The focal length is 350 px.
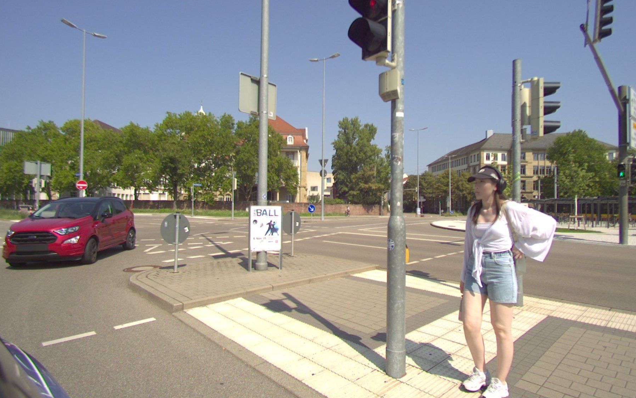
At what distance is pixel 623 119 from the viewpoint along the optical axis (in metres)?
14.1

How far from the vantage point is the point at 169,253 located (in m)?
10.6

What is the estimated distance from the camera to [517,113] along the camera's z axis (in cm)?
516

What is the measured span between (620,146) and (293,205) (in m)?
57.8

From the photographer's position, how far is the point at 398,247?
461 inches

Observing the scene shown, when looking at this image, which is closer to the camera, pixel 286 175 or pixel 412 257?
pixel 412 257

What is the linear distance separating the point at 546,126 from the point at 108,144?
7333 cm

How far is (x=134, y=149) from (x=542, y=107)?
7615cm

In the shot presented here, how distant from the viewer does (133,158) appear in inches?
2531

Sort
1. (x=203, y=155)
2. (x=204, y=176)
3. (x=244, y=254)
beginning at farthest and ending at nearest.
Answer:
(x=204, y=176)
(x=203, y=155)
(x=244, y=254)

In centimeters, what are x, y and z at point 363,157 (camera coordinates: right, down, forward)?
(1005, -898, 7895)

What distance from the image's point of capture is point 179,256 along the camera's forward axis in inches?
398

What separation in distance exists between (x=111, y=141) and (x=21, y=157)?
2105 centimetres

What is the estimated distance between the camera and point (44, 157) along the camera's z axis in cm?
6821

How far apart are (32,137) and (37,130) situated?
12.3 ft

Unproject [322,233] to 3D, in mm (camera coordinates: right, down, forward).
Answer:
(239, 1637, 17396)

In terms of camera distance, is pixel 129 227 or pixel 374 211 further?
pixel 374 211

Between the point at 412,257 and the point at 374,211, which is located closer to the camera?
the point at 412,257

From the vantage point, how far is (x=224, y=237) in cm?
1535

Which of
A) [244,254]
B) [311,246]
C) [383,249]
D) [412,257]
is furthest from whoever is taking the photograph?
[311,246]

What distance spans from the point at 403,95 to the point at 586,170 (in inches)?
1078

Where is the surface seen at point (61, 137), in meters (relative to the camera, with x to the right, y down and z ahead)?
(-51.39, -12.01, 71.05)

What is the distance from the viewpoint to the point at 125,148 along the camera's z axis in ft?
228
